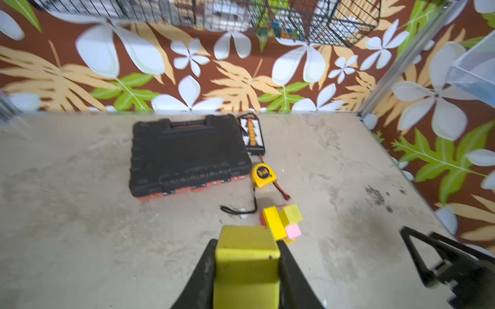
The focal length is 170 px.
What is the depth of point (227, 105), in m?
0.617
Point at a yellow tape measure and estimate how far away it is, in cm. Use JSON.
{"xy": [263, 176], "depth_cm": 44.3}
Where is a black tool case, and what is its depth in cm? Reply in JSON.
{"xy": [188, 153], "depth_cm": 40.5}
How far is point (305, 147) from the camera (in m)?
0.568
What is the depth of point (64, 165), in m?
0.400
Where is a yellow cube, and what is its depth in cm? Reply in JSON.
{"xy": [291, 217], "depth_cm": 32.5}
